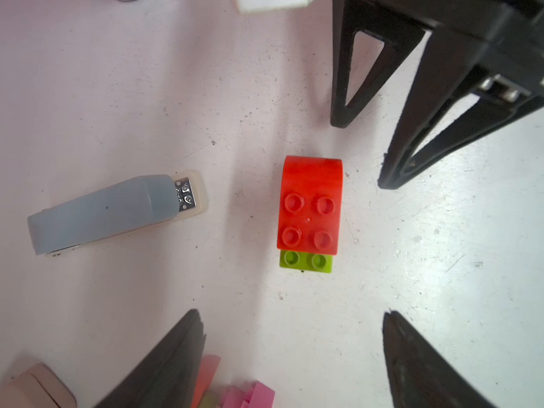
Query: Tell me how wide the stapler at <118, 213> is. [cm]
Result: 3
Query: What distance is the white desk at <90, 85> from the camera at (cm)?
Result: 25
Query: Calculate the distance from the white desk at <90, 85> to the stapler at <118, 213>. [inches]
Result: 6
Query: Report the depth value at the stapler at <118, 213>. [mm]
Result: 178
